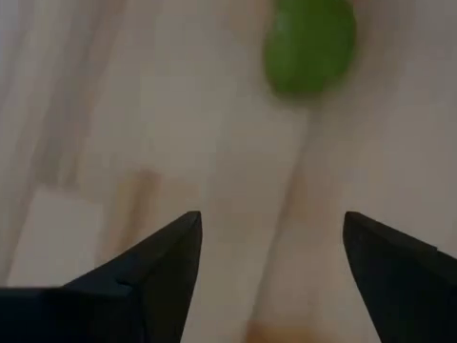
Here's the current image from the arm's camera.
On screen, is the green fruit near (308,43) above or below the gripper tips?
Above.
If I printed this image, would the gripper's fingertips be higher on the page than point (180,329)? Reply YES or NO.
YES.
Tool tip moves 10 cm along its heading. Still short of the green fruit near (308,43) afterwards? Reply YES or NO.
NO.
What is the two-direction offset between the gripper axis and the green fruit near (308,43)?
Right: 1.6 cm, then up: 6.3 cm.
